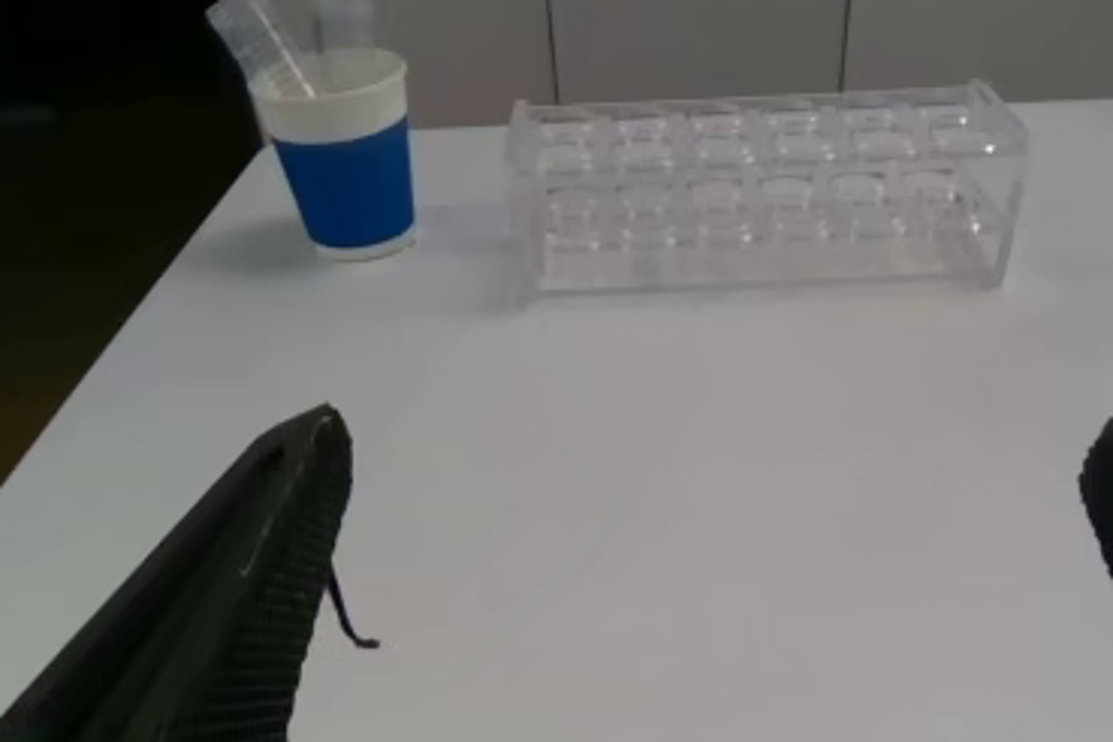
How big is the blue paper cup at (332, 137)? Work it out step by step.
Real size ≈ 10.5 cm
Edge pixels: (328, 53), (340, 257)
Apparent size = √((340 - 328)² + (257 - 53)²) = 204 px
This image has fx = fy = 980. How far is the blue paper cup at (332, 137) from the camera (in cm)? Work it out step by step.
Distance from the camera = focal length × real size / apparent size = 980 × 10.5 / 204 = 50.4 cm
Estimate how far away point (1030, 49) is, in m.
1.21
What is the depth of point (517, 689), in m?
0.31
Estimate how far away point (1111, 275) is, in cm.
47.7
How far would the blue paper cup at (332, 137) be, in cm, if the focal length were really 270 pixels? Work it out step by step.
Distance from the camera = focal length × real size / apparent size = 270 × 10.5 / 204 = 13.9 cm
